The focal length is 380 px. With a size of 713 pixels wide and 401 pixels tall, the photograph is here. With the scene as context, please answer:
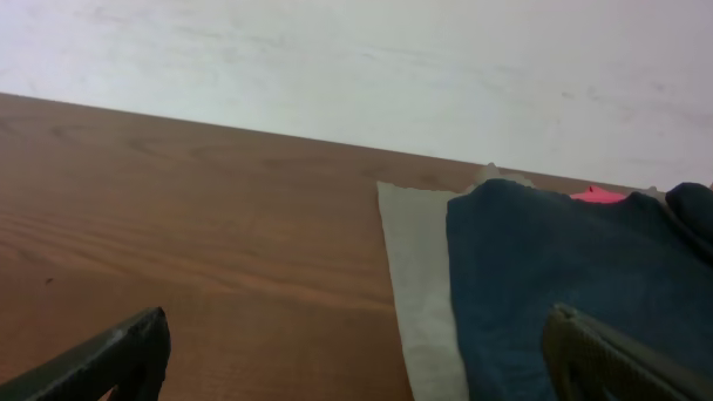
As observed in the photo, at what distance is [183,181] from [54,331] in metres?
0.22

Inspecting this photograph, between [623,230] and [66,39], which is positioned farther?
[66,39]

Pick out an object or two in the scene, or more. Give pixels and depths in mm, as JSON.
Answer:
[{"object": "navy garment", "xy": [566, 280], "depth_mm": 341}]

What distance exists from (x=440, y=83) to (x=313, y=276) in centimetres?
35.5

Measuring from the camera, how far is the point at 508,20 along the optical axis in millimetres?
508

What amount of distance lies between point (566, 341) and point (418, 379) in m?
0.21

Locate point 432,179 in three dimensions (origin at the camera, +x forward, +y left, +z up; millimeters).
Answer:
(542, -107, 29)

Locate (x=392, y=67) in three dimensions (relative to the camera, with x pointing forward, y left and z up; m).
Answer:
(0.547, -0.051, 0.192)

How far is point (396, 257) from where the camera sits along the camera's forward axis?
1.253ft

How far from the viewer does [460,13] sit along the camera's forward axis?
19.95 inches

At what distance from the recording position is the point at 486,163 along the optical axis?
615 mm

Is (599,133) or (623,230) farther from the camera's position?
(599,133)

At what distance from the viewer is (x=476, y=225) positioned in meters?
0.43

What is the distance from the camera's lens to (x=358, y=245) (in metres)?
0.40

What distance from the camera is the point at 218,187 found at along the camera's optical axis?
0.46 meters

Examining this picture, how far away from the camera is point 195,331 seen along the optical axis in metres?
0.28

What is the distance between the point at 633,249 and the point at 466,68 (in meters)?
0.31
